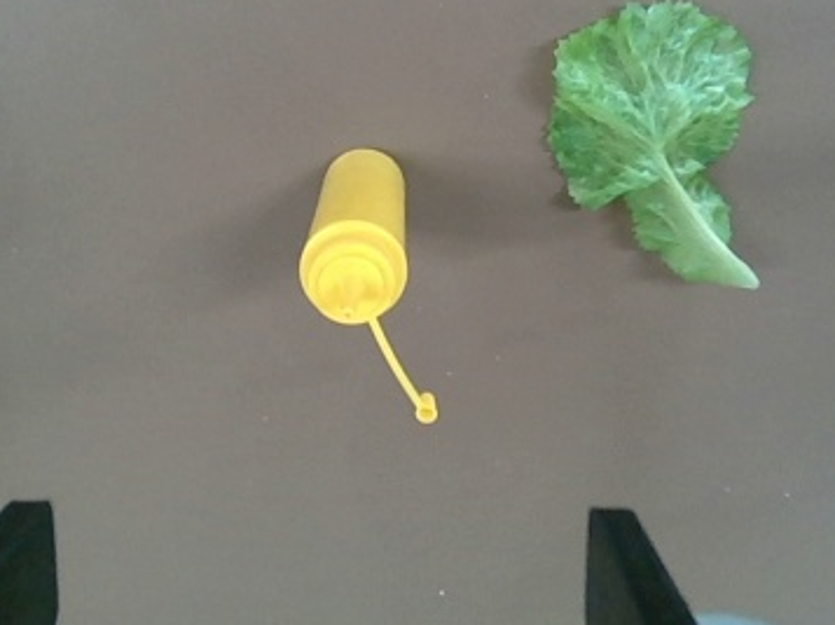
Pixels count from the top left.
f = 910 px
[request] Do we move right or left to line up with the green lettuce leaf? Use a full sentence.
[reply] With respect to the fingers, the green lettuce leaf is located on the right.
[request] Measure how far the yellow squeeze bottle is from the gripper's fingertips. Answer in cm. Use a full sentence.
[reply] From the end effector fingertips to the yellow squeeze bottle it is 23.1 centimetres.
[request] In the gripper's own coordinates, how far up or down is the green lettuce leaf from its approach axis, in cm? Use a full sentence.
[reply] In the gripper's frame, the green lettuce leaf sits relative to its pointing line, up or down, at 6.2 centimetres up.
